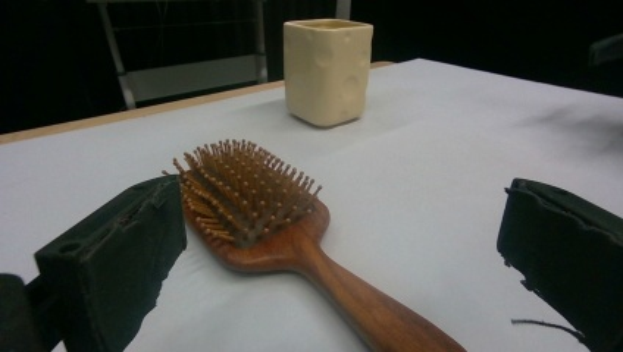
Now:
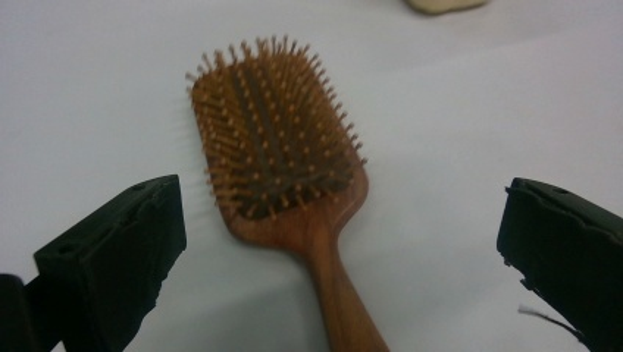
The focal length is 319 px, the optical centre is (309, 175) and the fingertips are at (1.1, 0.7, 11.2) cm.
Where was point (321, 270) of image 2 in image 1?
[317, 264]
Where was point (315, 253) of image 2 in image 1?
[306, 254]
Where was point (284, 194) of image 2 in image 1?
[264, 225]
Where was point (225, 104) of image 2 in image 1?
[191, 184]
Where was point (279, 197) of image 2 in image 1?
[262, 224]
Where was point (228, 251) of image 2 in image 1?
[226, 288]
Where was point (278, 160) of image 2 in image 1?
[250, 201]
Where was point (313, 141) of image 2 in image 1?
[273, 186]
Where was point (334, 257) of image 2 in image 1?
[323, 253]
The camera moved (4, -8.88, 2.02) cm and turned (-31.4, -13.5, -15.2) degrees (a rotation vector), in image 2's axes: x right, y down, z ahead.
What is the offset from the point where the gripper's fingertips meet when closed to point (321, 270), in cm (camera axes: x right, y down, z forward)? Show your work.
Match in image 1: (317, 264)
Lens distortion: small
Without the rotation = (317, 264) rotated by (31.4, 13.5, 15.2) degrees = (395, 96)
Shift in y = 96 − 270 = -174 px
Pixels from centre = 96 − 175 = -79 px
Depth = (focal length × move down − pixels from centre × move ahead) ÷ shift = (319 × (-8.88) − (-79) × 2.02) ÷ (-174) = (-2832.72 − (-159.58)) ÷ (-174) = -2673.14 ÷ (-174) = 15.4 cm
Right of the camera = (x − centre x) × depth ÷ focal length = (321 − 309) × 15.4 ÷ 319 = 0.6 cm
Down from the camera = (y − centre y) × depth ÷ focal length = (270 − 175) × 15.4 ÷ 319 = 4.6 cm
From the fingertips = (right, down, depth) − fingertips = (0.6, 4.6, 15.4) − (1.1, 0.7, 11.2) = (-0.5, 3.9, 4.2) cm
Between the fingers? no
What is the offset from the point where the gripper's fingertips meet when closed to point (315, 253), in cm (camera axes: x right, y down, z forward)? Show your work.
Match in image 1: (306, 254)
Lens distortion: small
Without the rotation = (306, 254) rotated by (31.4, 13.5, 15.2) degrees = (387, 83)
Shift in y = 83 − 253 = -170 px
Pixels from centre = 83 − 175 = -92 px
Depth = (focal length × move down − pixels from centre × move ahead) ÷ shift = (319 × (-8.88) − (-92) × 2.02) ÷ (-170) = (-2832.72 − (-185.84)) ÷ (-170) = -2646.88 ÷ (-170) = 15.6 cm
Right of the camera = (x − centre x) × depth ÷ focal length = (315 − 309) × 15.6 ÷ 319 = 0.3 cm
Down from the camera = (y − centre y) × depth ÷ focal length = (253 − 175) × 15.6 ÷ 319 = 3.8 cm
From the fingertips = (right, down, depth) − fingertips = (0.3, 3.8, 15.6) − (1.1, 0.7, 11.2) = (-0.8, 3.1, 4.4) cm
Between the fingers? no
